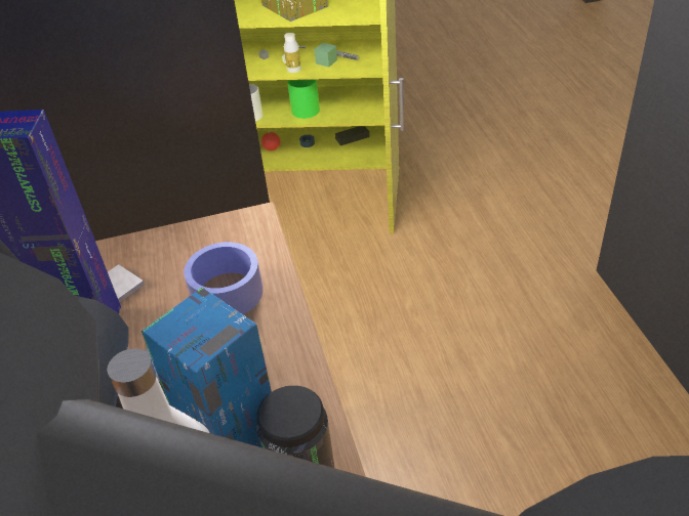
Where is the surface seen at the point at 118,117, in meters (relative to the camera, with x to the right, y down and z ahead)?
(-0.340, -0.212, 1.182)

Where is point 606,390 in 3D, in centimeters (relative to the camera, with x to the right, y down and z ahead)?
(62.8, 31.9, 183.3)

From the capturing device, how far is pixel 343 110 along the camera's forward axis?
2476 millimetres

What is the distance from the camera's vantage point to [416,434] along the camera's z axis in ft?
5.854

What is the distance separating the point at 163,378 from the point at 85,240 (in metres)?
0.251

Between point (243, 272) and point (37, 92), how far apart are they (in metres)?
0.405

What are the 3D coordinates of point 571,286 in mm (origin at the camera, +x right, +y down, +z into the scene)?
(620, 77, 2090)

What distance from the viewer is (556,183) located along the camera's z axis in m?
2.416

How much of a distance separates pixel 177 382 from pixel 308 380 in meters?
0.225

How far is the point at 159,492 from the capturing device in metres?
0.203

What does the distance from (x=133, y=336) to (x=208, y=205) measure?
0.404 m

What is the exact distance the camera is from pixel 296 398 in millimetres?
738

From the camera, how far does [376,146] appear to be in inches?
102.65

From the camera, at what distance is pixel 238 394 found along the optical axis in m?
0.725

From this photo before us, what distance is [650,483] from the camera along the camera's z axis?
9.14 inches

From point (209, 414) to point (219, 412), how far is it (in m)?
0.013

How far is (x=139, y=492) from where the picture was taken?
0.202 metres

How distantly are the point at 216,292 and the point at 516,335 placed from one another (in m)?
1.195
